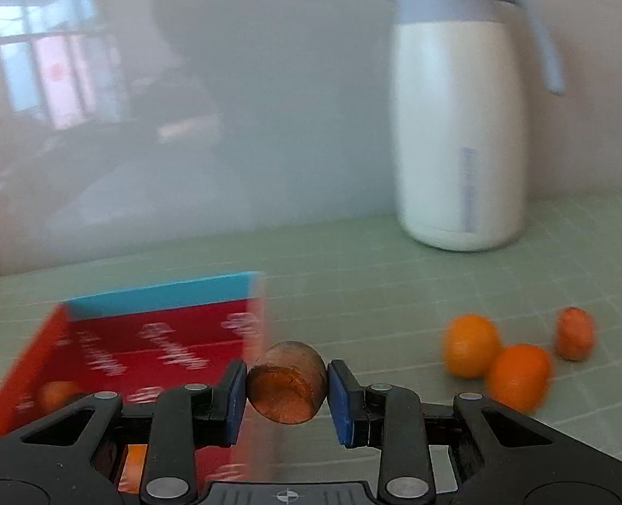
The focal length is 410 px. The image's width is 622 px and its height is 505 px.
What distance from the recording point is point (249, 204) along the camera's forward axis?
0.473 metres

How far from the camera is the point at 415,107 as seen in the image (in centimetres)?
32.1

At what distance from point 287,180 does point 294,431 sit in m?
0.303

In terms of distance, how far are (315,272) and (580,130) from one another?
1.224 feet

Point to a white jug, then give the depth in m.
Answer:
(461, 134), 0.309 m

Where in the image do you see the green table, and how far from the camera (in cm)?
(398, 277), 34.4 cm

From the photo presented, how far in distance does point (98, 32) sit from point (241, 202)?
0.275 m

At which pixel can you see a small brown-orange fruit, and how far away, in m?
(287,387), 0.121 m

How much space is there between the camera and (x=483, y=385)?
0.730 ft

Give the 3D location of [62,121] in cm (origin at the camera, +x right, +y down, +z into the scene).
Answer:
(-30.9, -17.0, 42.7)

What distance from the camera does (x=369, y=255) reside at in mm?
382

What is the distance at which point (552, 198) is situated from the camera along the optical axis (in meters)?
0.439

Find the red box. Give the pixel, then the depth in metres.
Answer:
(157,359), 0.285 metres

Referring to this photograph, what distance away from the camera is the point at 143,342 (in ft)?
0.956

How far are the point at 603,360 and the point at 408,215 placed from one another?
0.222 m

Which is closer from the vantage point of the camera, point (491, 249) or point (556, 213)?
point (491, 249)

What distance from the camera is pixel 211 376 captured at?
263mm

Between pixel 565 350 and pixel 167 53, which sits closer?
pixel 565 350

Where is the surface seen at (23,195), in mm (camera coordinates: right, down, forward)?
(-401, -86, 469)

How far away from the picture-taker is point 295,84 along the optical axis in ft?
1.348

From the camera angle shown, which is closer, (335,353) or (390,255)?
(335,353)
